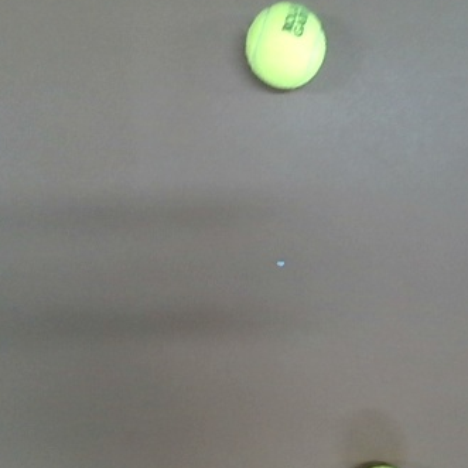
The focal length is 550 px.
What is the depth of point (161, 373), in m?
0.58
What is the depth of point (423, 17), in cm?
50.0
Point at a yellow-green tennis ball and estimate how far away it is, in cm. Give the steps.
Pixel: (286, 37)
Endpoints: (246, 45), (325, 45)
Span in pixels = 325 − 246 = 79 px
Physical span ≈ 6.7 cm
Distance from the camera = focal length × physical span / span in pixels = 550 × 6.7 / 79 = 46.6 cm
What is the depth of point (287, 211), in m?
0.54
